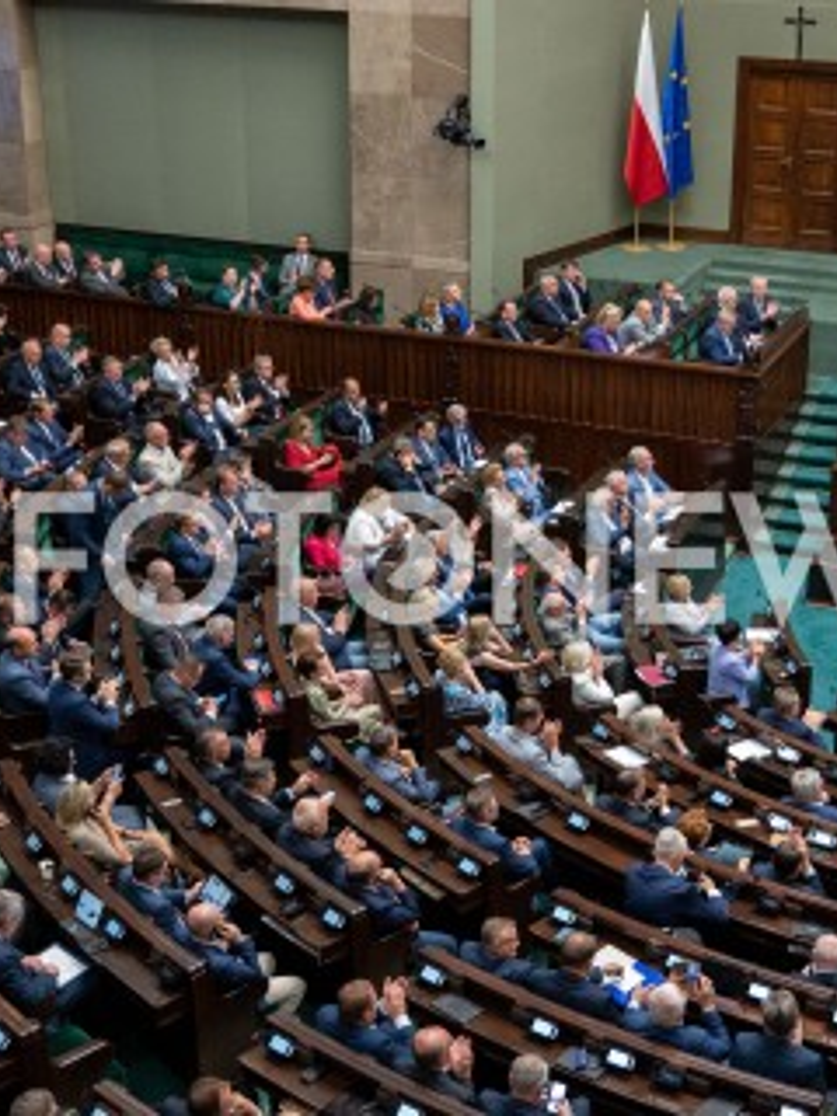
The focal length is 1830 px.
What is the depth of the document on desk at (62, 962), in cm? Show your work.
Opposite edges: (50, 945), (75, 981)
Physical span ≈ 17.6 cm
Span in the image = √((75 − 50)² + (981 − 945)²) = 44 px
Depth = focal length × physical span / span in the image = 1830 × 17.6 / 44 = 732.0 cm
